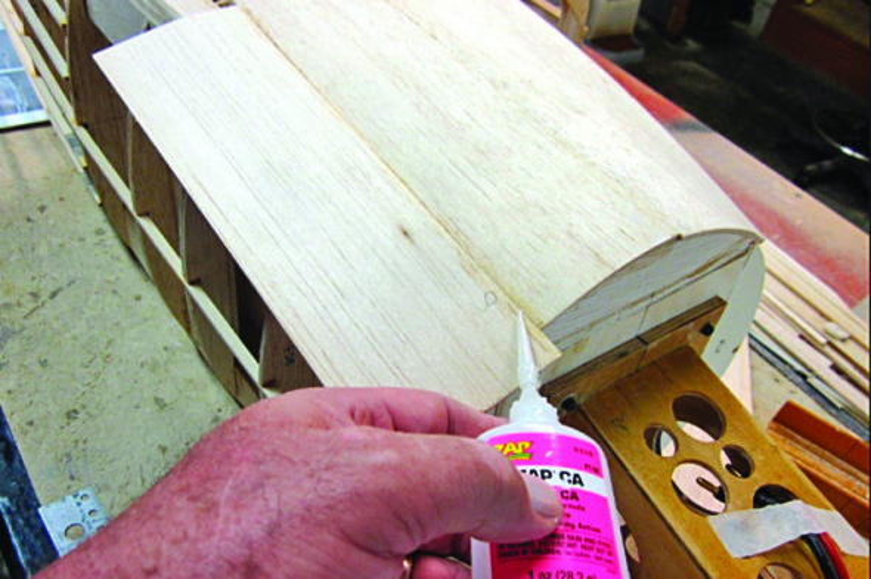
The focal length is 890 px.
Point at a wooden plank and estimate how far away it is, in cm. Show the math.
Location: (324, 209)
Edge pixels: (142, 36), (492, 403)
Apparent size = √((492 - 142)² + (403 - 36)²) = 507 px
Real size ≈ 18.2 cm
Distance from the camera = focal length × real size / apparent size = 890 × 18.2 / 507 = 31.9 cm
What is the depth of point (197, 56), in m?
0.374
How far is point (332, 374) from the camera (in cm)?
28.3
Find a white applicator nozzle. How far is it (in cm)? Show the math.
Location: (529, 383)
Edge pixels: (518, 310), (535, 421)
Apparent size = √((535 - 518)² + (421 - 310)²) = 112 px
Real size ≈ 3.1 cm
Distance from the camera = focal length × real size / apparent size = 890 × 3.1 / 112 = 24.6 cm
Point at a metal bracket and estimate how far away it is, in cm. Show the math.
Location: (74, 520)
Edge pixels: (50, 535), (99, 501)
Apparent size = √((99 - 50)² + (535 - 501)²) = 60 px
Real size ≈ 2.4 cm
Distance from the camera = focal length × real size / apparent size = 890 × 2.4 / 60 = 35.6 cm
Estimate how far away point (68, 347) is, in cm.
49.8
